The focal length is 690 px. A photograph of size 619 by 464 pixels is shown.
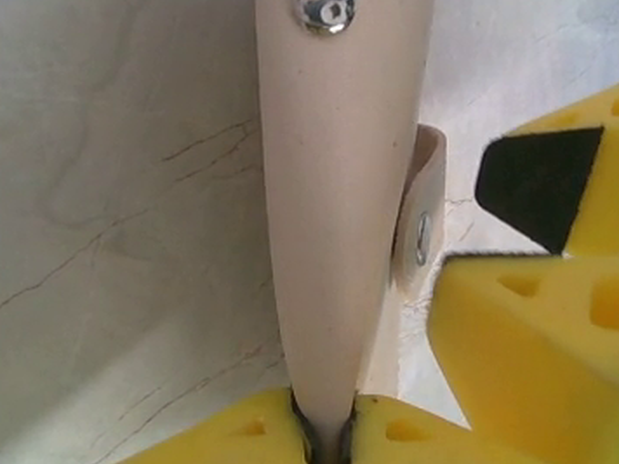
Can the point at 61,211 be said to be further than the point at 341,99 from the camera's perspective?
Yes

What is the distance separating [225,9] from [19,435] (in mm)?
70

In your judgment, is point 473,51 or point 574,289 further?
point 473,51

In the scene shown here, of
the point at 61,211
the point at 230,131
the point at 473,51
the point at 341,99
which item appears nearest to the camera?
the point at 341,99

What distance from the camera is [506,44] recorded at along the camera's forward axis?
193 mm

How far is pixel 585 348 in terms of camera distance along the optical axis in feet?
0.245

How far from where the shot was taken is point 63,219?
95 millimetres

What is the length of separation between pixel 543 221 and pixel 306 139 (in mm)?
77

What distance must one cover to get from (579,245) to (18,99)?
0.343 ft

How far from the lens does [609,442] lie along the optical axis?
0.072m

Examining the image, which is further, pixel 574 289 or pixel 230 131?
pixel 230 131

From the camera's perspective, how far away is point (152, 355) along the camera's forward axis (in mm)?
113

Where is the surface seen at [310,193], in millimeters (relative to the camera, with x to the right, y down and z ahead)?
(0, -4, 76)

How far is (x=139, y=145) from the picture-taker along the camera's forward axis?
4.03 inches

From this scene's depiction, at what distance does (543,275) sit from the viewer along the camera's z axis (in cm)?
8.8

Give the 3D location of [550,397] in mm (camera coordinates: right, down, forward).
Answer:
(28, 19, 79)

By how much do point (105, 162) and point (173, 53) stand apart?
0.065 ft

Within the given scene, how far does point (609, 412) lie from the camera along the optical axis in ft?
0.233

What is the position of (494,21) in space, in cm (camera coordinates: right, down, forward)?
(5.1, -5.8, 18.4)

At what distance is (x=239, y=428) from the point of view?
8.0 cm

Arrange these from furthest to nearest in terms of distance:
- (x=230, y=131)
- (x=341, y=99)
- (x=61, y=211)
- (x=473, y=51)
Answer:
(x=473, y=51)
(x=230, y=131)
(x=61, y=211)
(x=341, y=99)

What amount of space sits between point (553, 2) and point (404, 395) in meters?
0.132
